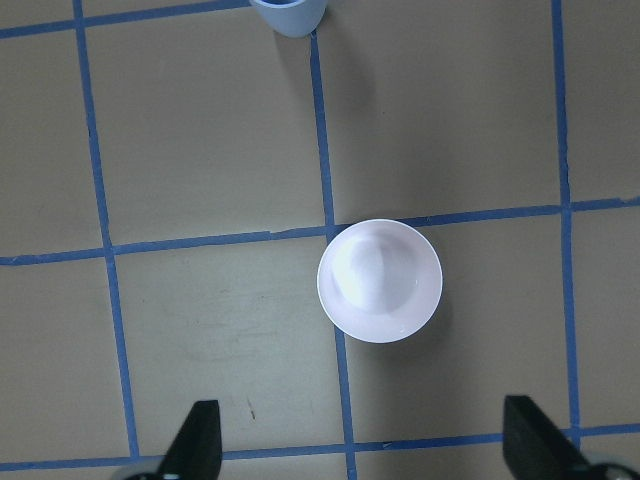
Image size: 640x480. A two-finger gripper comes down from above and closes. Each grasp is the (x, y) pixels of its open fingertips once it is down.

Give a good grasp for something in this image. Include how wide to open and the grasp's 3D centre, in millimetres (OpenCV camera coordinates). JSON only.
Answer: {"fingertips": [[382, 350], [389, 301]], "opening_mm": 52, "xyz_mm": [62, 88, 469]}

